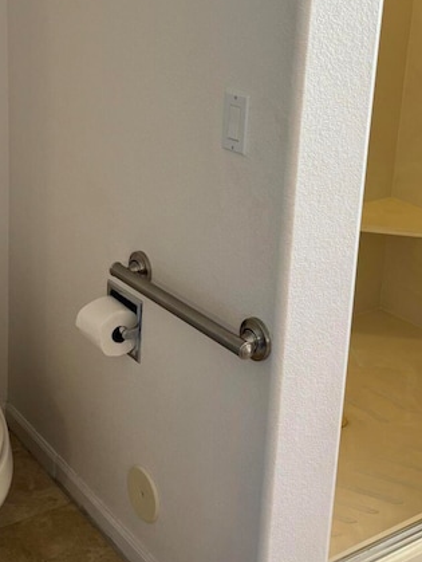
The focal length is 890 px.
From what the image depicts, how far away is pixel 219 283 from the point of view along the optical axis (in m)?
1.83

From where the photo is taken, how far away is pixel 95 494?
8.10 ft

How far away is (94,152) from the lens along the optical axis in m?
2.17

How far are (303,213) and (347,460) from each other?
50.6 inches

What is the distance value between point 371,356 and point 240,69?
6.39ft

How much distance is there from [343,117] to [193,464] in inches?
33.9

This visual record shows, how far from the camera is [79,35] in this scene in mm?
2126

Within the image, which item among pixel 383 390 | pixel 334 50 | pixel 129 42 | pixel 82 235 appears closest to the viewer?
pixel 334 50

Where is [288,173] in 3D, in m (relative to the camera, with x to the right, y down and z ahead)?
(0.14, -0.19, 1.59)

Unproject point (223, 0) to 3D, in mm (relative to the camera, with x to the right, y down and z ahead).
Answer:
(24, -532, 1651)

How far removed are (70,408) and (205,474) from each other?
64 centimetres

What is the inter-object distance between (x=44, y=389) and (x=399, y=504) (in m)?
1.04

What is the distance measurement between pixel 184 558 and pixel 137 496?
203 mm

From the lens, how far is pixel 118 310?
82.1 inches

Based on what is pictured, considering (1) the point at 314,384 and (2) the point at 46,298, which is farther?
(2) the point at 46,298

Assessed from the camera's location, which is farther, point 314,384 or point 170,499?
point 170,499

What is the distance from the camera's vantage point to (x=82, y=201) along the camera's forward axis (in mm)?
2261

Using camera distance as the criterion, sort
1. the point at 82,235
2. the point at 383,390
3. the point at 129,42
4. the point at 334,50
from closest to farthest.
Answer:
the point at 334,50 → the point at 129,42 → the point at 82,235 → the point at 383,390

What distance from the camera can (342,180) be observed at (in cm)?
166

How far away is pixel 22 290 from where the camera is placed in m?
2.68

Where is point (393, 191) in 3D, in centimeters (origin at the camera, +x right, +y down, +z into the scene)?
(71, -36, 352)

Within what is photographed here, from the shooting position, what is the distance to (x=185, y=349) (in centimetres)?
197

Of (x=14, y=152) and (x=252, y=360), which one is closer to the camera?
(x=252, y=360)
